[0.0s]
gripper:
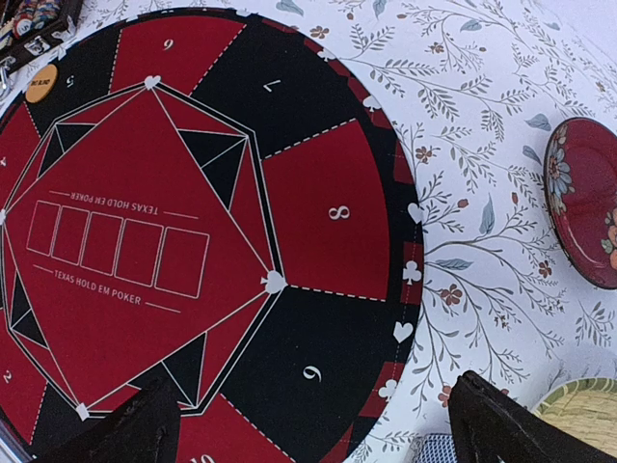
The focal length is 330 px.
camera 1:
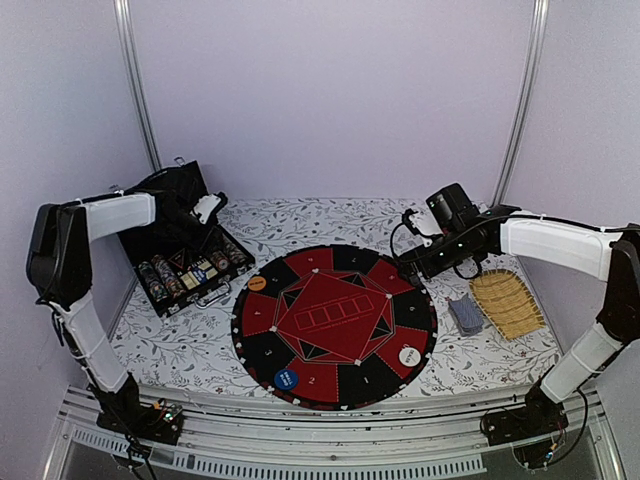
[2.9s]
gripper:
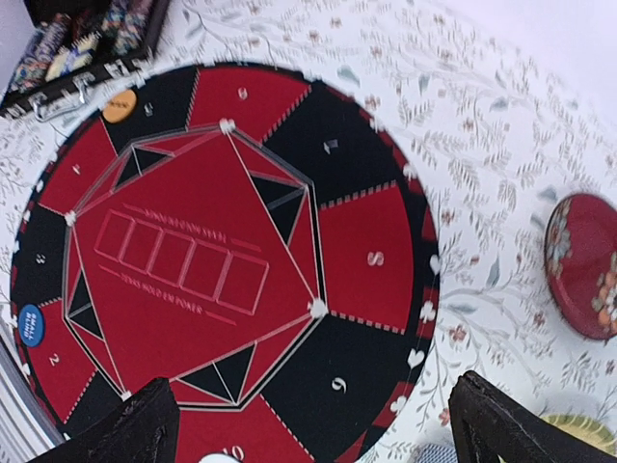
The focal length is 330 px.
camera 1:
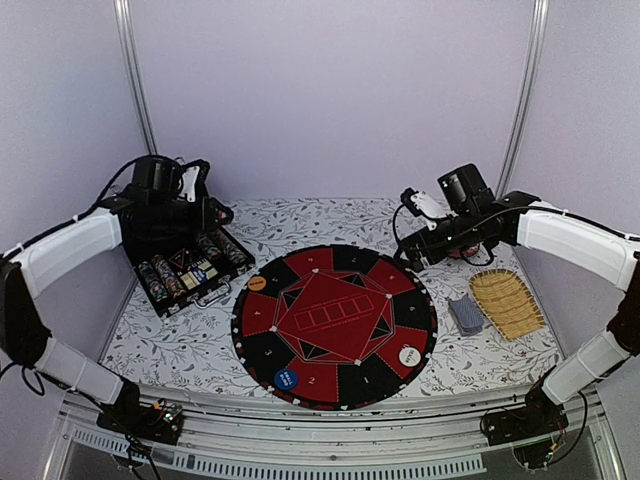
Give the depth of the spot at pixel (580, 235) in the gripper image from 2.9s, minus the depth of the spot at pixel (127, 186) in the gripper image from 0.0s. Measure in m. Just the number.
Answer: 0.037
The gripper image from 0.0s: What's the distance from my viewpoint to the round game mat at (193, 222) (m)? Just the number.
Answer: 0.224
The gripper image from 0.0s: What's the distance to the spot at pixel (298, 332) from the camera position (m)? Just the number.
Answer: 0.211
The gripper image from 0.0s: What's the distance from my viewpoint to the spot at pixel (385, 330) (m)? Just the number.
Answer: 0.211
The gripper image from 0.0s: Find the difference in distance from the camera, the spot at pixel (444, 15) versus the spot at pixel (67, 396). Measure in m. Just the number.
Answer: 0.061
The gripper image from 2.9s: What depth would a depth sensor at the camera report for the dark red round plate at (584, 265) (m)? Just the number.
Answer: 0.258
